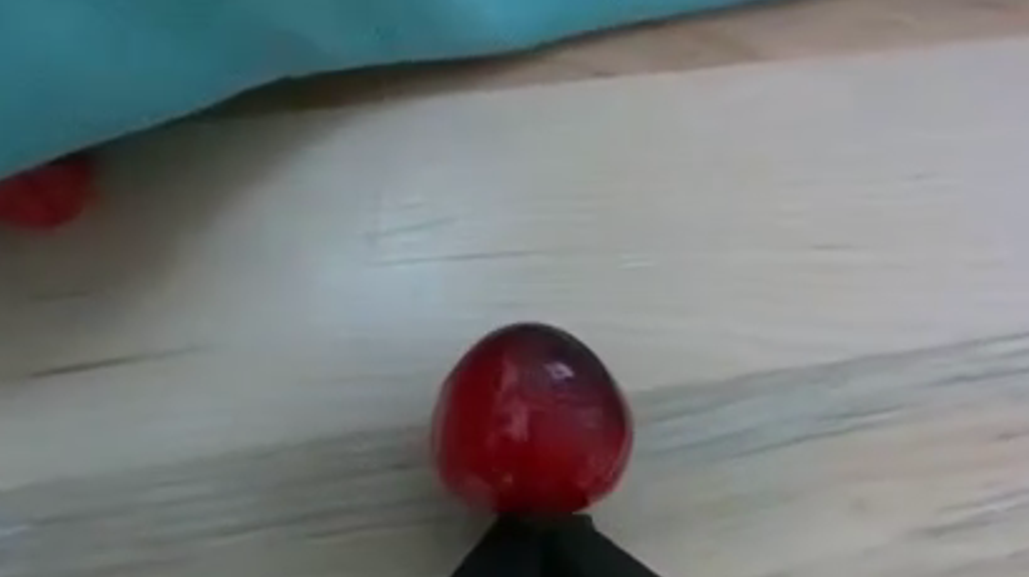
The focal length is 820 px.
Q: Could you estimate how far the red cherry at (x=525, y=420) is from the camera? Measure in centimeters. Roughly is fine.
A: about 10 cm
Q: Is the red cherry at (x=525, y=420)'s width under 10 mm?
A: no
